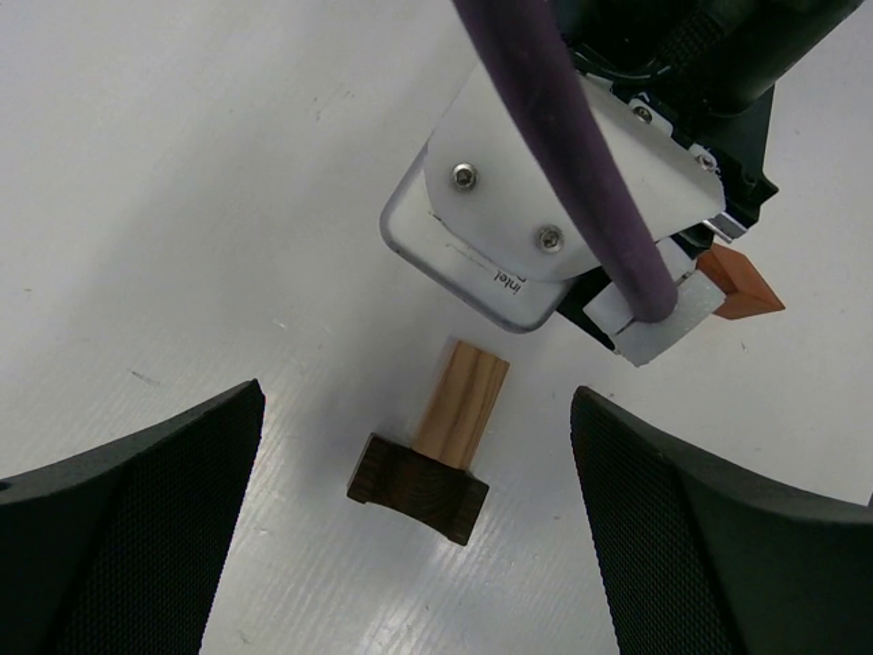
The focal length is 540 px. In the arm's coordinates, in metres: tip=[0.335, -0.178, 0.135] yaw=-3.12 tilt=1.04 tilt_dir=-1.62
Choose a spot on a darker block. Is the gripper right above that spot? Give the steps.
Darker block: pixel (398, 478)
Where the gripper would land: (393, 403)
Error right in the picture ~ 0.003 m
Error up in the picture ~ -0.036 m
Picture right, in the arm's axes = (cos(yaw), sin(yaw)) = (cos(-3.12), sin(-3.12)) = (-1.000, -0.022)
Picture up, in the arm's axes = (-sin(yaw), cos(yaw)) = (0.022, -1.000)
Move = error right * picture right + error up * picture up = 0.003 * (-1.000, -0.022) + (-0.036) * (0.022, -1.000) = (-0.004, 0.036) m
Goal = tip + move = (0.335, -0.178) + (-0.004, 0.036) = (0.331, -0.142) m
Distance to move = sqrt((-0.004)**2 + 0.036**2) = 0.036 m
Lined up (within 0.02 m)? 0.036 >= 0.02, so no
